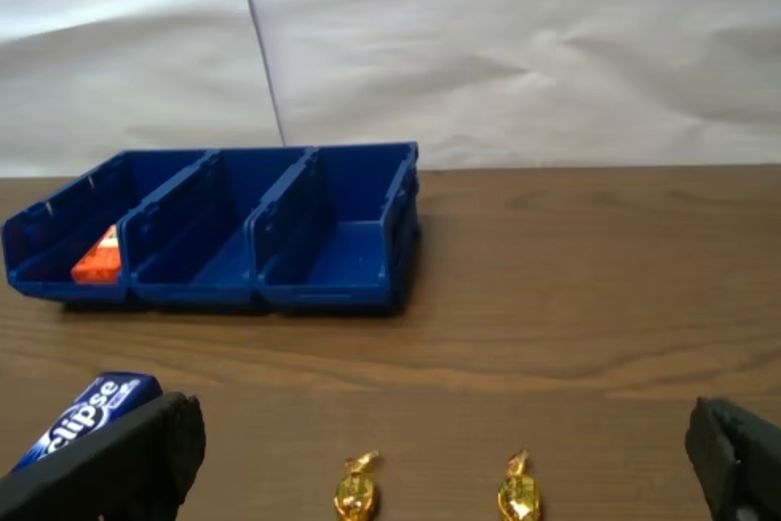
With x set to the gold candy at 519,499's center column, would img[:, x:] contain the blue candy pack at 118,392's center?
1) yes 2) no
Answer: 2)
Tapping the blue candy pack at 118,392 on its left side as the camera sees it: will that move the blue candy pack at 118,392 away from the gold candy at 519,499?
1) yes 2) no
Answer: 2)
